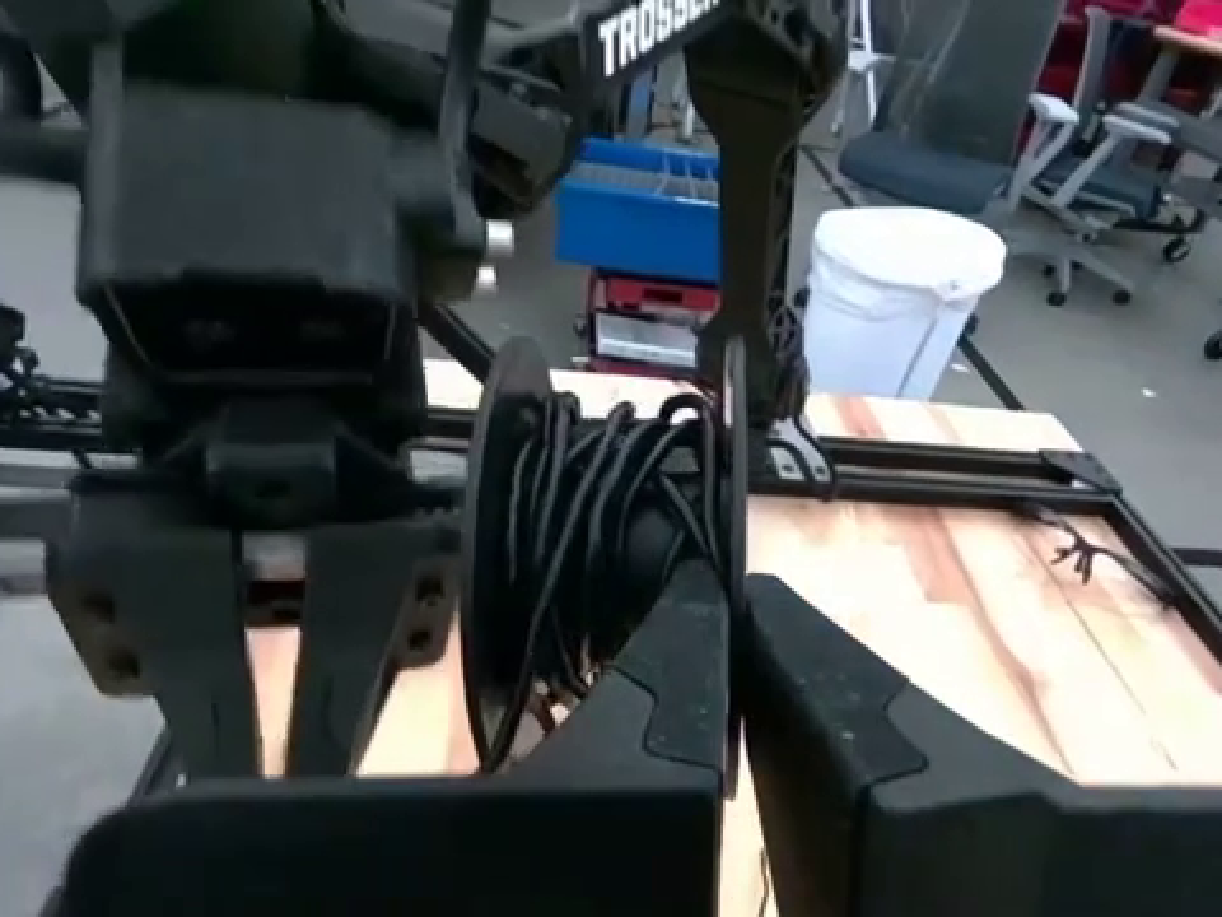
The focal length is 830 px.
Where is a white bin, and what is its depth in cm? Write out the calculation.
Location: (902, 258)
Edges: (809, 295), (972, 309)
Size in the image = sqrt((972 - 809)^2 + (309 - 295)^2) = 164 px
Physical size ≈ 37.1 cm
Depth = focal length * physical size / size in the image = 830 * 37.1 / 164 = 187.8 cm
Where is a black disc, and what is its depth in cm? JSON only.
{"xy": [518, 390], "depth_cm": 12.8}
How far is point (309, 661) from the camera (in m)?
0.146
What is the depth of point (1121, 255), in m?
3.883
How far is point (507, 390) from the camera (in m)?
0.125
